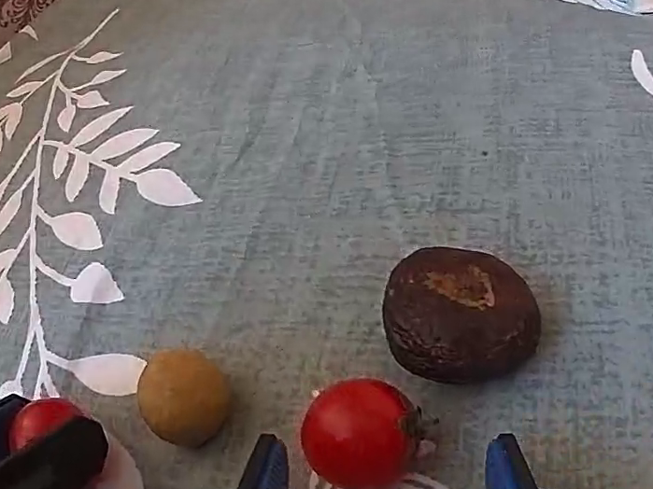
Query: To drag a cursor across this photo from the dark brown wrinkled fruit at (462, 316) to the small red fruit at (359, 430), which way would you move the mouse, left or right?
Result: Left
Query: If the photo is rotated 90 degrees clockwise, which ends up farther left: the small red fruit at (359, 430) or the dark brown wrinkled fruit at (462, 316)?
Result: The small red fruit
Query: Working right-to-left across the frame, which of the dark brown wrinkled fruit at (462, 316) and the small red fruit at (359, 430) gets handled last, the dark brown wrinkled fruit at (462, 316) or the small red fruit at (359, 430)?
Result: The small red fruit
